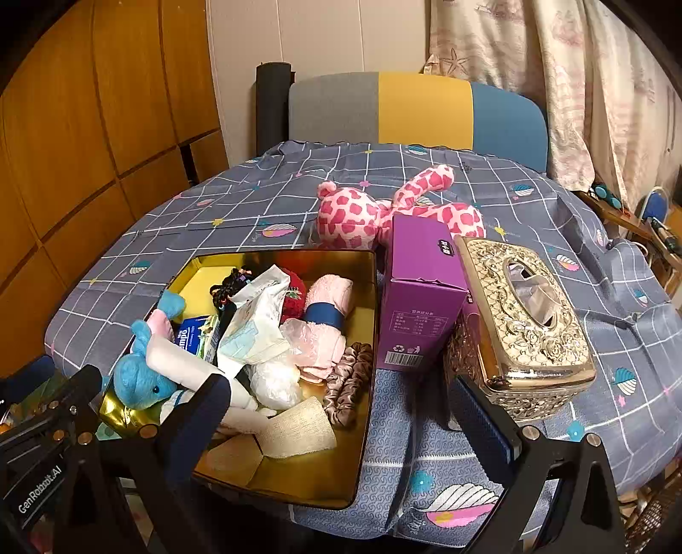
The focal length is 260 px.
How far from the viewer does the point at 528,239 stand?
1.397 ft

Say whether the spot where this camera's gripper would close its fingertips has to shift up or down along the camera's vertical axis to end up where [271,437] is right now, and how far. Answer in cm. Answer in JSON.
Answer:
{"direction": "down", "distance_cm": 7.3}

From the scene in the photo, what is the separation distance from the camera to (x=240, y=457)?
0.583ft

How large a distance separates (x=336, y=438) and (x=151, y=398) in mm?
190

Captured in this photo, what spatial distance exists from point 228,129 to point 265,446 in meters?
1.56

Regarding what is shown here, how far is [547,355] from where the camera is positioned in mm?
135

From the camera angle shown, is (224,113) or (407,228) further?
(224,113)

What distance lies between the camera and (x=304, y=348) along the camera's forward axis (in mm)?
234

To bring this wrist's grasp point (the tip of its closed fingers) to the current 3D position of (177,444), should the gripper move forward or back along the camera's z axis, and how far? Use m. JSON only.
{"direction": "back", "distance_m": 0.071}

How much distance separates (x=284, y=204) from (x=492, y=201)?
0.55 meters

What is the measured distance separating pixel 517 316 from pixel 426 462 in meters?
0.14

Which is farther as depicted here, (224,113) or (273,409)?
(224,113)

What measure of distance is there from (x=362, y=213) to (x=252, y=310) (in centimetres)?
18.6

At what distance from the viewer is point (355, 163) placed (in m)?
0.72

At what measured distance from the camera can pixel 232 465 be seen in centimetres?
17.2

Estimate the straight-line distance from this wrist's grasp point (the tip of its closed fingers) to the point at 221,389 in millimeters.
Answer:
60

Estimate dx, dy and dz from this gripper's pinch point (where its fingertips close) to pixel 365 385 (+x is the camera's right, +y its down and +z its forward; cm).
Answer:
(2.3, 4.3, 10.1)

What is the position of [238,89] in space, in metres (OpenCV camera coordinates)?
(-0.533, -1.112, 0.991)

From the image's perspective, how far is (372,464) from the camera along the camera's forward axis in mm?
193

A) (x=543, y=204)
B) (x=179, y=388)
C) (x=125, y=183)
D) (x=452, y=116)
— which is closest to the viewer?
(x=179, y=388)

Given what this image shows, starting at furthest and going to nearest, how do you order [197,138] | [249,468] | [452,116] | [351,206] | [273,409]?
1. [197,138]
2. [452,116]
3. [351,206]
4. [273,409]
5. [249,468]

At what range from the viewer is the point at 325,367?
0.770 feet

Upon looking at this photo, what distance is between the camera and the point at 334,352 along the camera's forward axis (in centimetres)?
24.6

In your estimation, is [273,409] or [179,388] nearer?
[273,409]

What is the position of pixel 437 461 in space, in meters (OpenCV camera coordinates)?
(0.084, 0.138, 0.179)

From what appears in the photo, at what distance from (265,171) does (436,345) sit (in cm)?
80.0

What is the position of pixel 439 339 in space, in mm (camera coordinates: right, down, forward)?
(86, 35, 210)
